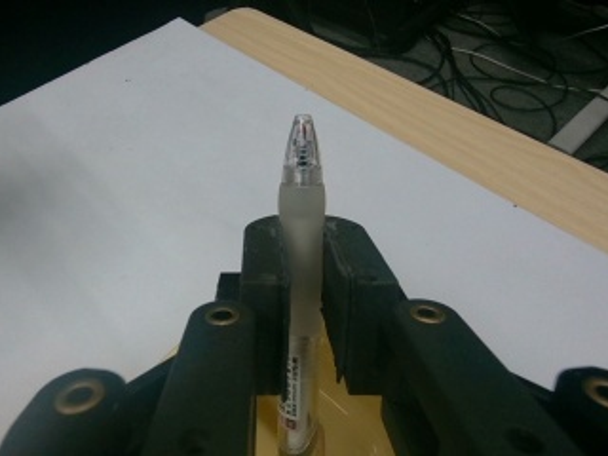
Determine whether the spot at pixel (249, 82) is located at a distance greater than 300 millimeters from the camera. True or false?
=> true
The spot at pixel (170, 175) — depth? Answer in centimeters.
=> 32.2
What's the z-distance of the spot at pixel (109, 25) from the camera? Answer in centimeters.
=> 50.2
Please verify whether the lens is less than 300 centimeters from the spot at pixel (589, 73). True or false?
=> true
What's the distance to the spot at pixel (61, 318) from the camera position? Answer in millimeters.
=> 249
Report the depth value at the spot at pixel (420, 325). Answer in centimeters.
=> 7.0
